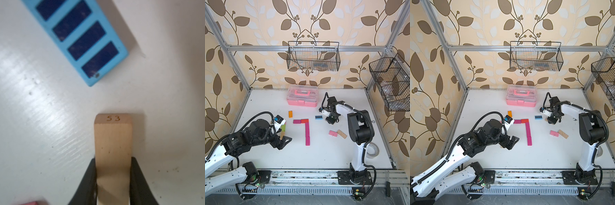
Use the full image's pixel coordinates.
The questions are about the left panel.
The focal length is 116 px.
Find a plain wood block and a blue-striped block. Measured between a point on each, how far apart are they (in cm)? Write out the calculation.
Plain wood block: pixel (112, 138), depth ≈ 7.4 cm
Blue-striped block: pixel (84, 40), depth ≈ 6.0 cm
Difference across the image ≈ 5.4 cm
Depth difference = 7.4 − 6.0 = 1.4 cm
Total distance = √(difference across the image² + depth difference²) = √(5.4² + 1.4²) = 5.6 cm
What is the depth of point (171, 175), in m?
0.116
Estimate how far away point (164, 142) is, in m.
0.104
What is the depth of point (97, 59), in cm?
6.3
